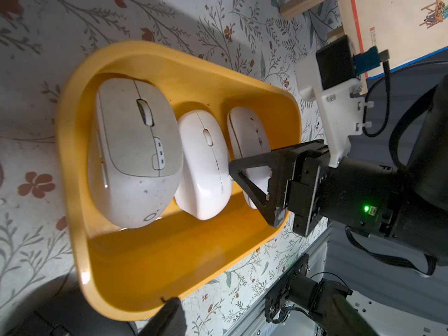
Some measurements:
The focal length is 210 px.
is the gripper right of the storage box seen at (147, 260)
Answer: yes
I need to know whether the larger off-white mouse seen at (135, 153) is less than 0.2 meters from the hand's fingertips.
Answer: yes
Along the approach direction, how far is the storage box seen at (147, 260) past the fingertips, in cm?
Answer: 7.0 centimeters
